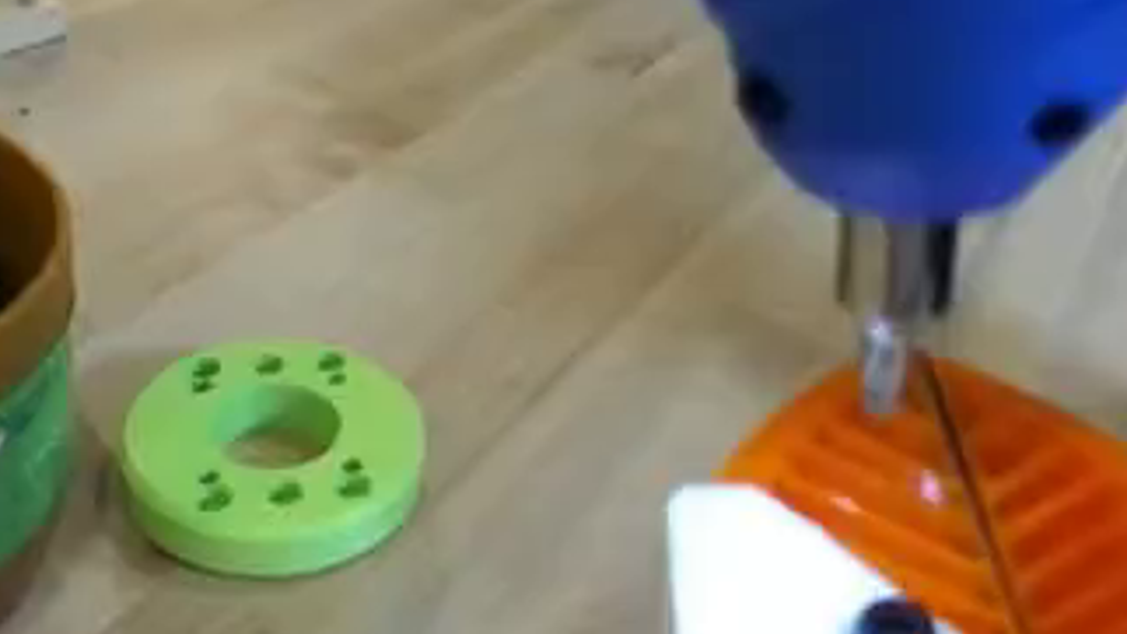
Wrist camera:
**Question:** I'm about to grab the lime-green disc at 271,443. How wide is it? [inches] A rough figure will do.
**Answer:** 3 inches.

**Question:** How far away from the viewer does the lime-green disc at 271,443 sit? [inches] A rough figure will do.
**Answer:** 16 inches.

